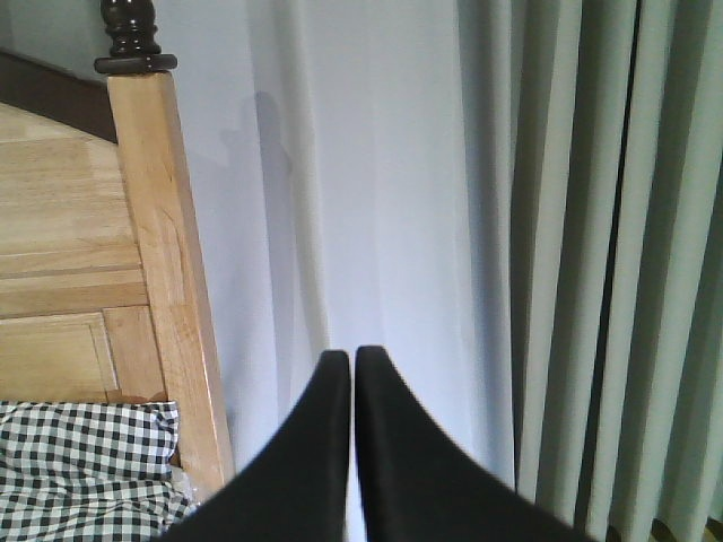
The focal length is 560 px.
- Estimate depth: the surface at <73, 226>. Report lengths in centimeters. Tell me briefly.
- From where the picture was taken, the surface at <73, 226> is about 71.2 cm away.
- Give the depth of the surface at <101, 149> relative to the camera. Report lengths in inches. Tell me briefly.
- Relative to the camera, the surface at <101, 149> sits at a depth of 26.9 in.
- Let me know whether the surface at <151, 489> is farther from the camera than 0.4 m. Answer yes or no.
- Yes
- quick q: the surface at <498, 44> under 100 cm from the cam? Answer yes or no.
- Yes
